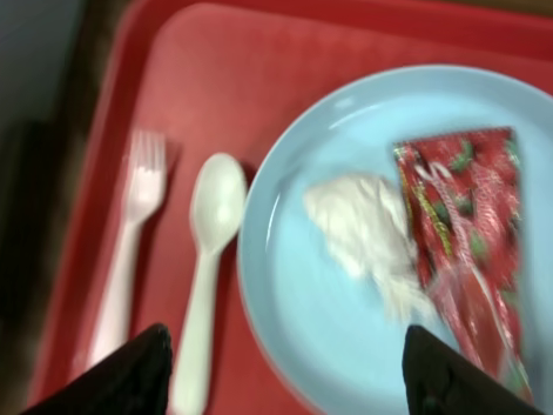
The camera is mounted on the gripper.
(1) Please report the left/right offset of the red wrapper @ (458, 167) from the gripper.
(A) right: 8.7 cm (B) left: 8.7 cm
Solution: A
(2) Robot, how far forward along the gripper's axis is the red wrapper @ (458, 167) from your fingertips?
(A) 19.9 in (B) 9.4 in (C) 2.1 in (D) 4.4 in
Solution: D
